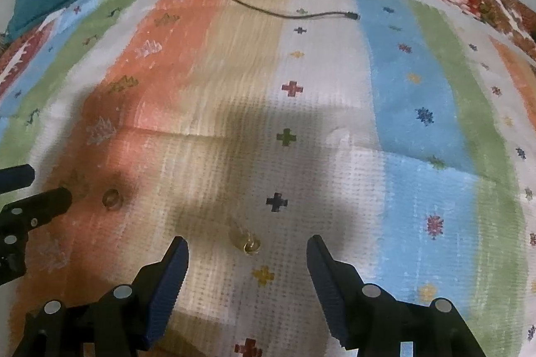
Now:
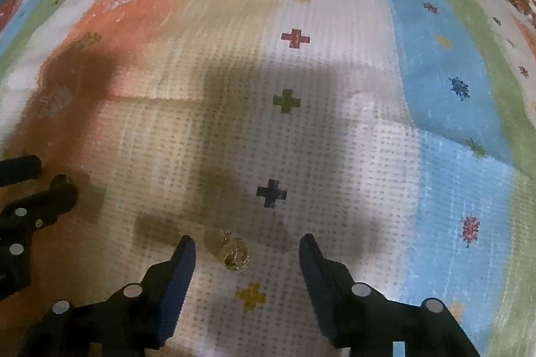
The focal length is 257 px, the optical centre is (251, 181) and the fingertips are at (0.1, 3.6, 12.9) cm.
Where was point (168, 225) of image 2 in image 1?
[203, 226]
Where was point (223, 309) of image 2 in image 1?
[243, 285]
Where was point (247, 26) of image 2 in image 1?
[256, 79]
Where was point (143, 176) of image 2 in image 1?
[182, 191]
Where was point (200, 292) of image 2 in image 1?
[226, 273]
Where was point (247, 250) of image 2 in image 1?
[260, 242]
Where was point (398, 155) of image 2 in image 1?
[368, 171]
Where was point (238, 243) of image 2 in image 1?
[253, 237]
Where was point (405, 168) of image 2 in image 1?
[373, 180]
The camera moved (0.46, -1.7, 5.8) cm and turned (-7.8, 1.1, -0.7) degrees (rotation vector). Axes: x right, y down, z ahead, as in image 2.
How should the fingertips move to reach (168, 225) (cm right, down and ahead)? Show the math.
Same point in image 1: (203, 226)
Lens distortion: small
Corrected for the turn = (203, 226) rotated by (7.8, -1.1, 0.7) degrees = (198, 190)
Parallax in y = 190 - 225 = -35 px
Pixels from centre = 190 - 181 = 9 px
Depth = (focal length * move down - pixels from centre * move ahead) / parallax = (257 * (-1.7) - 9 * 5.8) / (-35) = (-436.9 - 52.2) / (-35) = -489.1 / (-35) = 14.0 cm
Right of the camera ≈ -4.7 cm
Down from the camera ≈ 2.5 cm
Offset = (right, down, depth) - fingertips = (-4.7, 2.5, 14.0) - (0.1, 3.6, 12.9) = (-4.8, -1.1, 1.1) cm
Would the fingertips close on that exact spot? maybe
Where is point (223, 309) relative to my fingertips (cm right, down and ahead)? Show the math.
Same point in image 1: (243, 285)
Lens distortion: large, but it mostly cancels out here
Corrected for the turn = (243, 285) rotated by (7.8, -1.1, 0.7) degrees = (237, 246)
Parallax in y = 246 - 309 = -63 px
Pixels from centre = 246 - 181 = 65 px
Depth = (focal length * move down - pixels from centre * move ahead) / parallax = (257 * (-1.7) - 65 * 5.8) / (-63) = (-436.9 - 377) / (-63) = -813.9 / (-63) = 12.9 cm
Right of the camera ≈ -1.5 cm
Down from the camera ≈ 7.1 cm
Offset = (right, down, depth) - fingertips = (-1.5, 7.1, 12.9) - (0.1, 3.6, 12.9) = (-1.6, 3.5, 0.0) cm
Would the fingertips close on that exact spot? no
